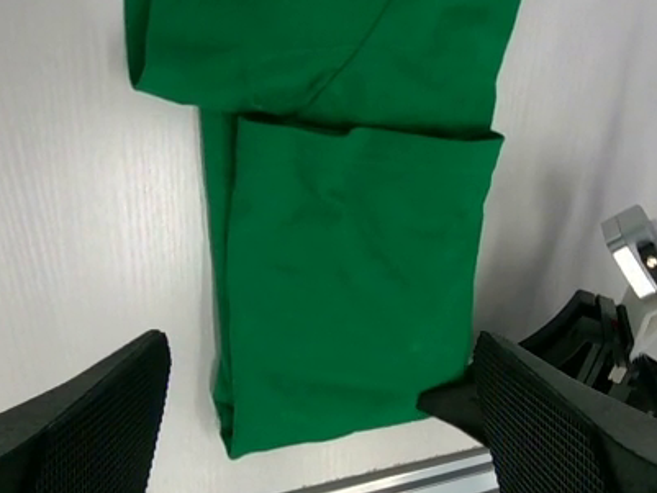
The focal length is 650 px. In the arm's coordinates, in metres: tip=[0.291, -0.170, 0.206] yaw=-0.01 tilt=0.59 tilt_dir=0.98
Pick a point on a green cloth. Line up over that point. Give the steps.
Green cloth: pixel (330, 12)
Where the gripper would land: (187, 162)
Error right in the image ≈ 0.067 m
Error up in the image ≈ 0.069 m
Image right, in the arm's axes = (cos(yaw), sin(yaw)) = (cos(-0.01), sin(-0.01)) = (1.000, -0.010)
Image up, in the arm's axes = (-sin(yaw), cos(yaw)) = (0.010, 1.000)
Move = error right × image right + error up × image up = 0.067 × (1.000, -0.010) + 0.069 × (0.010, 1.000) = (0.068, 0.068) m
New position = tip + move = (0.291, -0.170) + (0.068, 0.068) = (0.359, -0.102) m
Length of the move = √(0.068² + 0.068²) = 0.096 m
Lined up before moving (within 0.02 m)? 0.096 ≥ 0.02, so no
